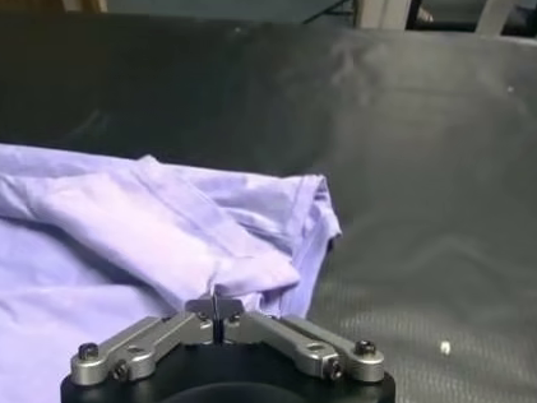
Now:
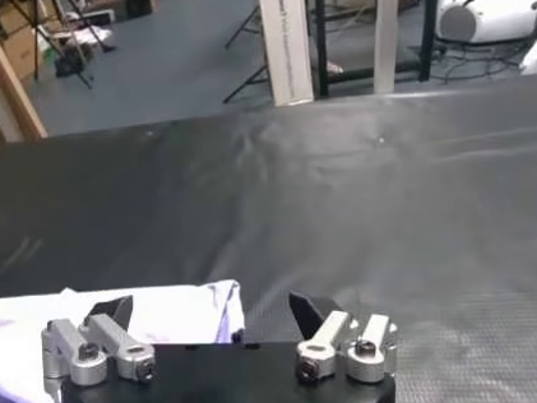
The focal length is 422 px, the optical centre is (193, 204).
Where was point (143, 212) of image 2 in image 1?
[224, 109]
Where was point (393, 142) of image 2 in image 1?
[522, 92]
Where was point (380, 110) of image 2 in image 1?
[514, 55]
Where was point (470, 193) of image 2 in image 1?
out of view
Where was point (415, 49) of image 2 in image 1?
[525, 11]
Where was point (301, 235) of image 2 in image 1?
[397, 168]
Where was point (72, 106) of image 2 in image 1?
out of view
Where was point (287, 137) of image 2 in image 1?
[395, 64]
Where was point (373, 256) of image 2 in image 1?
[476, 207]
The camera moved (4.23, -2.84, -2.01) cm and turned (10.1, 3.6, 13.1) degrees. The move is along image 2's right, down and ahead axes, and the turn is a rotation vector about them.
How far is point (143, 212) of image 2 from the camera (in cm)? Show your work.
In image 1: (224, 109)
Lens distortion: small
With the camera's turn undone = (224, 109) rotated by (-10.1, -3.6, -13.1) degrees = (184, 183)
Shift in x = 184 - 143 = 41 px
Pixels from centre = 184 - 193 = -9 px
Depth = (focal length * move right - pixels from centre * move ahead) / shift = (422 * 4.23 - (-9) * (-2.01)) / 41 = (1785.06 - 18.09) / 41 = 1766.97 / 41 = 43.1 cm
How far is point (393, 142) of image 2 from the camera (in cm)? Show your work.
In image 1: (522, 92)
Lens distortion: small
With the camera's turn undone = (522, 92) rotated by (-10.1, -3.6, -13.1) degrees = (446, 109)
Shift in x = 446 - 393 = 53 px
Pixels from centre = 446 - 193 = 253 px
Depth = (focal length * move right - pixels from centre * move ahead) / shift = (422 * 4.23 - 253 * (-2.01)) / 53 = (1785.06 - (-508.53)) / 53 = 2293.59 / 53 = 43.3 cm
